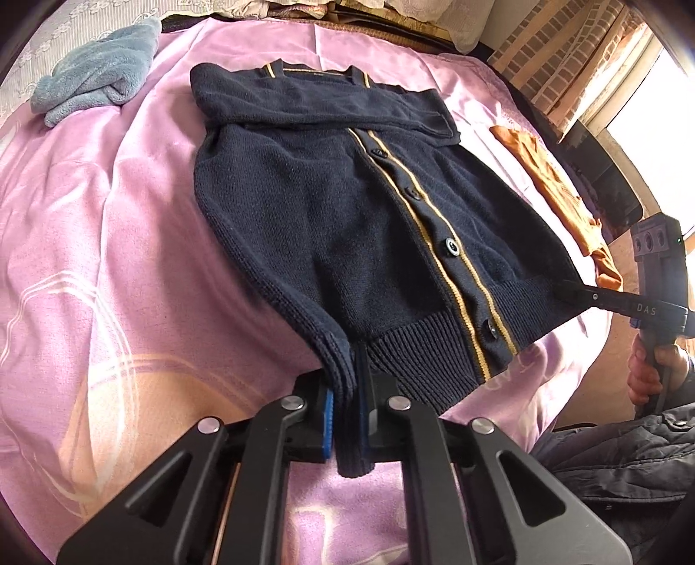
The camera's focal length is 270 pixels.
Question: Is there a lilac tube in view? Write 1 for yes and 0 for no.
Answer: 0

Question: Please report the distance between the lens and the navy cardigan seen at (348, 226).
Answer: approx. 18.4 cm

